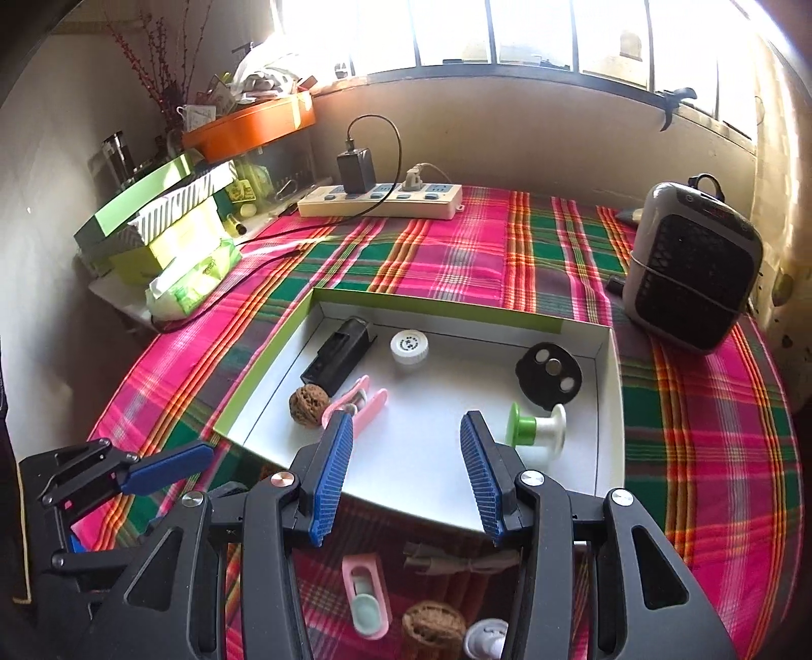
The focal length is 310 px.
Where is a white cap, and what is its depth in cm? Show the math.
Location: (409, 348)
Edges: (393, 356), (427, 339)
Size in the image = √((427 - 393)² + (356 - 339)²) = 38 px
Physical size ≈ 2.7 cm
Distance from the camera = focal length · physical size / size in the image = 310 · 2.7 / 38 = 22.0 cm
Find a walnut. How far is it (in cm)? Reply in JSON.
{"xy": [307, 402], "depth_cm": 19.0}
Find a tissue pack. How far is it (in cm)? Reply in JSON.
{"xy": [196, 277], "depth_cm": 32.0}
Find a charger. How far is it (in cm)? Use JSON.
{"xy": [381, 201], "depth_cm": 39.5}
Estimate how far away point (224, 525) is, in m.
0.061
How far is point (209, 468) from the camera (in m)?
0.188
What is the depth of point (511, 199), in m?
0.419
